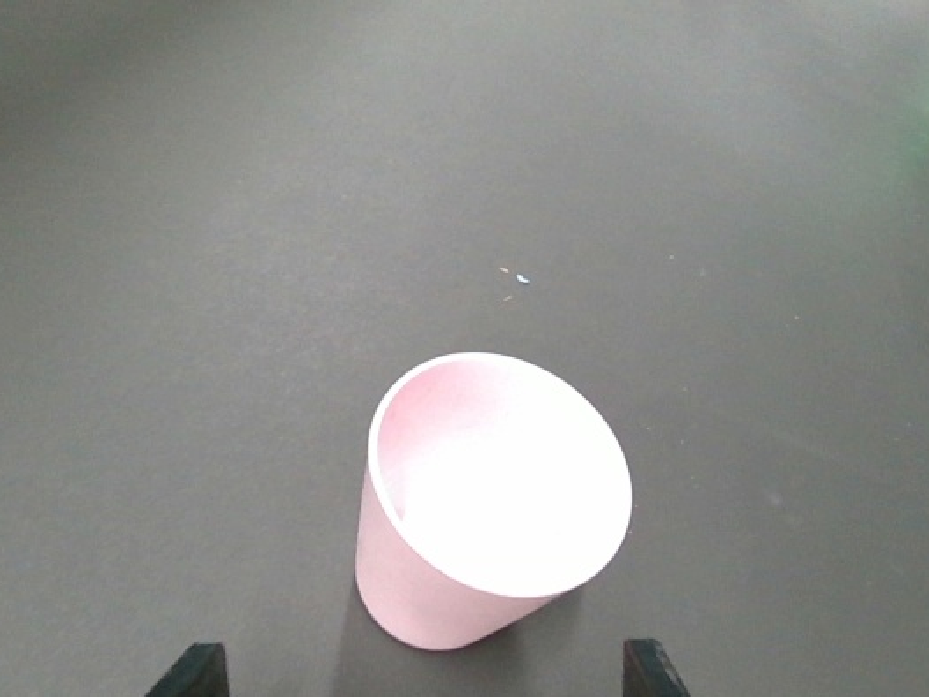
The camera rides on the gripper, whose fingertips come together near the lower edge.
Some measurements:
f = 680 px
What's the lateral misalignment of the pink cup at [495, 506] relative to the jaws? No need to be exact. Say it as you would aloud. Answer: Right by two centimetres.
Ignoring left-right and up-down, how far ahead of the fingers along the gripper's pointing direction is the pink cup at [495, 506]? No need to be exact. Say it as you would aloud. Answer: Eight centimetres.
